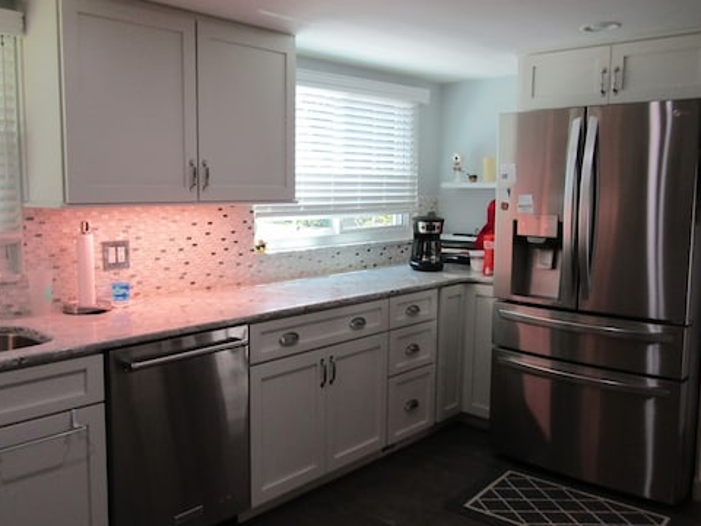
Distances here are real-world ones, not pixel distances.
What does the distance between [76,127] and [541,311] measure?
233 cm

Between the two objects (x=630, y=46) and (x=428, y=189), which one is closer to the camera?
(x=630, y=46)

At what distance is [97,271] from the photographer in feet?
8.83

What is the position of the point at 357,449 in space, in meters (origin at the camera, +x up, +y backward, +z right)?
(-0.94, -3.16, 0.03)

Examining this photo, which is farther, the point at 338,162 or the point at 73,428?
the point at 338,162

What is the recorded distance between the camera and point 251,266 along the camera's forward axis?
3374 mm

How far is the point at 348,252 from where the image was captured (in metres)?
3.98

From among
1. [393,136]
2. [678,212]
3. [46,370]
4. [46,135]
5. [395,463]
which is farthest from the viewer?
[393,136]

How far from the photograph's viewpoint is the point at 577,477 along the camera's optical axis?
3.16 m

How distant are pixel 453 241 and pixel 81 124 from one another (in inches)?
104

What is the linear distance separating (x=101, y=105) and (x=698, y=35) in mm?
2620

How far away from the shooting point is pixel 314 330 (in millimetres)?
2858

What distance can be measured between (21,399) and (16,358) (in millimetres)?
141

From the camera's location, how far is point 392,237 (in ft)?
14.4

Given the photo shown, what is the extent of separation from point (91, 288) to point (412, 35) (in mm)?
1914

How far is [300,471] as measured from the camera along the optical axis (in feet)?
9.39

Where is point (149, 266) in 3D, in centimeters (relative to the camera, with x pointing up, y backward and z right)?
(-2, -288, -94)

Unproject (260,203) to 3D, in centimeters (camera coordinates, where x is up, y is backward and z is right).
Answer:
(29, -304, -44)

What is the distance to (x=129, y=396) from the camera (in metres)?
2.17

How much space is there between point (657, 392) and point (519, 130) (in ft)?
4.62

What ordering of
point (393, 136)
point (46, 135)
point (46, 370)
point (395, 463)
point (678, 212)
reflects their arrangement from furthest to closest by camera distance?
point (393, 136), point (395, 463), point (678, 212), point (46, 135), point (46, 370)

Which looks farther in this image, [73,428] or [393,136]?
[393,136]

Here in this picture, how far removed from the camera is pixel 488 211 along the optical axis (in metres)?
4.16
